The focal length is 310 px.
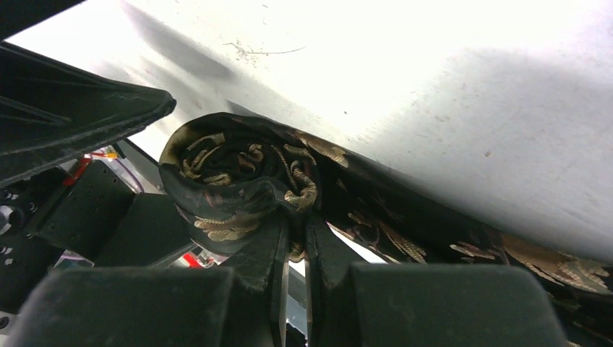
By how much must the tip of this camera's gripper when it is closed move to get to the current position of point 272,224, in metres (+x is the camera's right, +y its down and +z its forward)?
(-0.008, 0.000, -0.035)

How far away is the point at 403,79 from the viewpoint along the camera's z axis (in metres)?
0.082

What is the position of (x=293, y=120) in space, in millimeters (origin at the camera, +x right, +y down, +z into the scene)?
(-4, -22, 129)

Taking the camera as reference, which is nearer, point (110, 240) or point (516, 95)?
point (516, 95)

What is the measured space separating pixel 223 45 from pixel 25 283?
0.552 feet

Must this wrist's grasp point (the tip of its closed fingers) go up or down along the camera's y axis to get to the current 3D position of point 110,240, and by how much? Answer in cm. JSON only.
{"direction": "down", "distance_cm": 2.4}

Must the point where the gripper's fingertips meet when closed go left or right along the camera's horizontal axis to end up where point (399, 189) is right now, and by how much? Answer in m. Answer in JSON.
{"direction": "right", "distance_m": 0.037}

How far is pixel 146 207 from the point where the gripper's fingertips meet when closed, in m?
0.113

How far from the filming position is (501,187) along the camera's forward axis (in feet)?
0.284

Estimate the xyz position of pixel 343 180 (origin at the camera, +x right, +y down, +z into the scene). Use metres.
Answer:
(0.016, 0.003, 0.127)

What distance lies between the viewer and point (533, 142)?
0.236 feet

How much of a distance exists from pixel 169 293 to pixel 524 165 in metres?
0.083

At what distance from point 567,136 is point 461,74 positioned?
2.6 cm

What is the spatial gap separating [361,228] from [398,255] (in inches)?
0.71

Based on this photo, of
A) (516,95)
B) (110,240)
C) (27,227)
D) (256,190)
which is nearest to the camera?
(516,95)

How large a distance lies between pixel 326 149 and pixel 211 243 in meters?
0.063

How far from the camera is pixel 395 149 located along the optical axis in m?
0.103

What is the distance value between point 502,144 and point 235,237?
0.098 m

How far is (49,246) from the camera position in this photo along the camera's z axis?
0.173 meters

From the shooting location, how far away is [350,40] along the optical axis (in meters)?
0.084

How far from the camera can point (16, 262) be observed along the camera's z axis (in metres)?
0.162

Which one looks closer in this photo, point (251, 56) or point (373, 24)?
point (373, 24)

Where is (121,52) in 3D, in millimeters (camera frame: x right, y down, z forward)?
(-117, -77, 199)

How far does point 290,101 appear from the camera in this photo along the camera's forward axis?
0.120m

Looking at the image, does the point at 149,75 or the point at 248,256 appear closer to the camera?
the point at 248,256

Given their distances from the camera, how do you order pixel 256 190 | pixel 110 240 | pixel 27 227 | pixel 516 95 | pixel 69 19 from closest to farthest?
pixel 516 95 < pixel 256 190 < pixel 27 227 < pixel 110 240 < pixel 69 19

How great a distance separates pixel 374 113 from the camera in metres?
0.098
